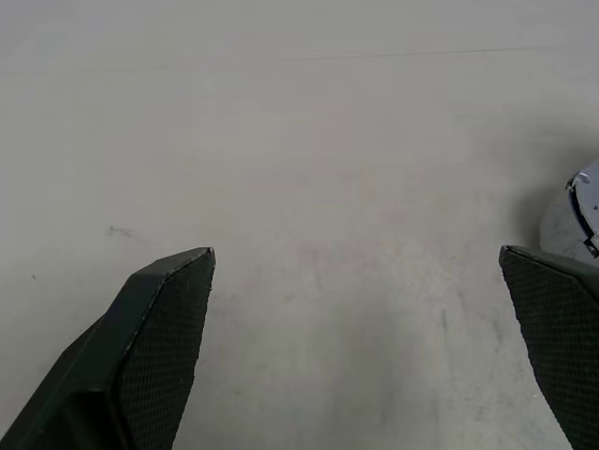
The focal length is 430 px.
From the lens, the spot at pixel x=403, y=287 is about 17.1 cm away.
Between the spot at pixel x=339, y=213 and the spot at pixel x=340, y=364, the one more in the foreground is the spot at pixel x=340, y=364.
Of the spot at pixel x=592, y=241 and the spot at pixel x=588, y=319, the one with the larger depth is the spot at pixel x=592, y=241.
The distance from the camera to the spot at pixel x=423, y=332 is 16.0 cm.
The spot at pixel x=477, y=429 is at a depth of 13.6 cm.
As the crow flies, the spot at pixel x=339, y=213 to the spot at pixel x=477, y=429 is 10.1 cm.
